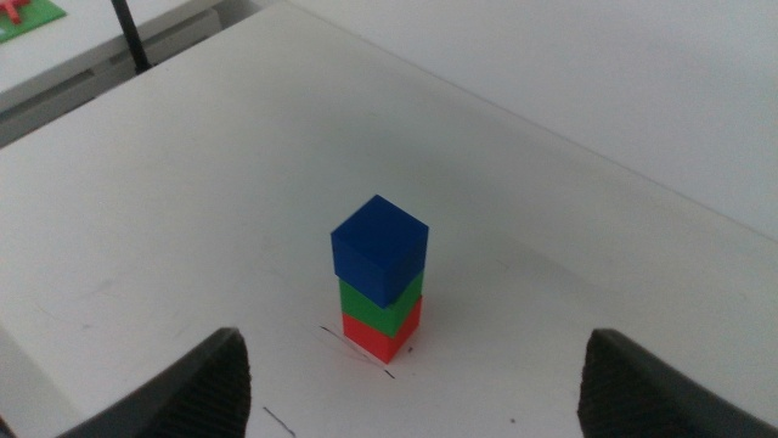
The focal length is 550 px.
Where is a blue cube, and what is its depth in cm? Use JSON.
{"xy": [379, 239], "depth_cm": 38.1}
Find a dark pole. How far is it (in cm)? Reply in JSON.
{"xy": [141, 54], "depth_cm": 81.2}
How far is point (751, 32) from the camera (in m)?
0.478
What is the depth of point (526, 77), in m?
0.657
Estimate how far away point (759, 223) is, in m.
0.579
